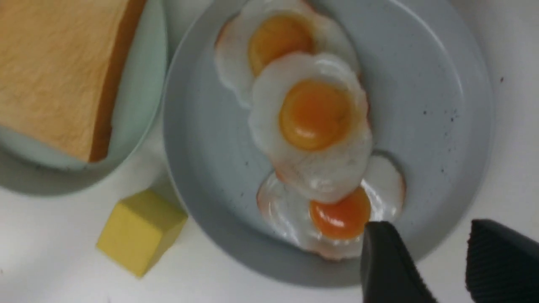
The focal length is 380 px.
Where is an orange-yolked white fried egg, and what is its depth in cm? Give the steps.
Pixel: (278, 27)
Endpoints: (215, 64), (340, 26)
Size in the image = sqrt((340 - 215)^2 + (64 - 26)^2) = 131 px
Actual size ≈ 7.8 cm
Depth = focal length * actual size / size in the image = 380 * 7.8 / 131 = 22.6 cm
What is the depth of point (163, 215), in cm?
24.5
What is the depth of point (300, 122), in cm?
21.7
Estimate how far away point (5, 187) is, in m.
0.263
